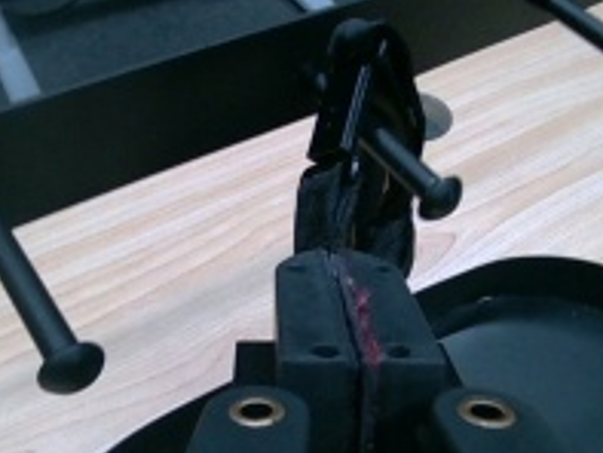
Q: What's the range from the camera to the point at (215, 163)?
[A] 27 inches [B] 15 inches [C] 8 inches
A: [B] 15 inches
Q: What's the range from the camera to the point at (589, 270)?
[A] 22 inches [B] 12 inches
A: [B] 12 inches
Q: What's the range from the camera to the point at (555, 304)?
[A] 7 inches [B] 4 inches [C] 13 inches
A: [C] 13 inches
